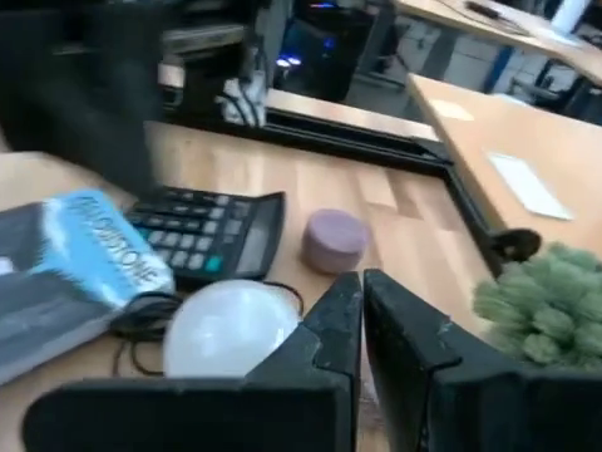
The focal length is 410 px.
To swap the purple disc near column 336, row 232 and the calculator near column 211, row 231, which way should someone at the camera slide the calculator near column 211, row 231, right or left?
right
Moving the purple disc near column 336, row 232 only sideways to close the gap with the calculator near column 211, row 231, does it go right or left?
left
